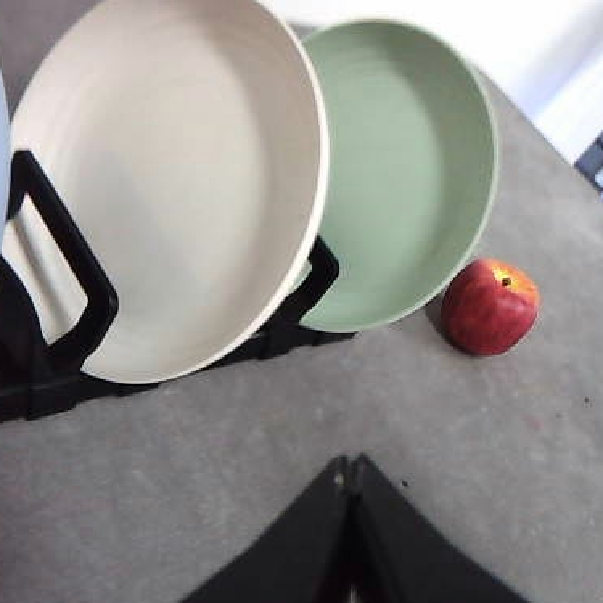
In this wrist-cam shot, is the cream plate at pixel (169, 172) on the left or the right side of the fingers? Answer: Pretty sure it's left.
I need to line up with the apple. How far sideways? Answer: Approximately 10.5 centimetres right.
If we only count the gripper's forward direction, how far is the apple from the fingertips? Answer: Approximately 42.2 centimetres.
